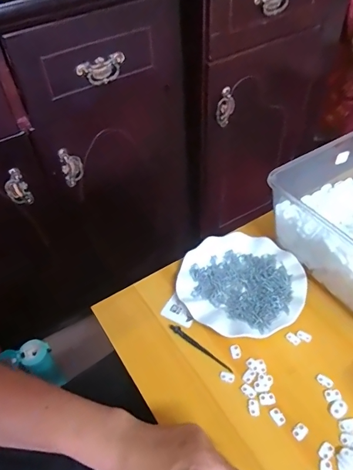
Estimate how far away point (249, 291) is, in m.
0.576
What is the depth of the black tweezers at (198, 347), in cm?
52.9
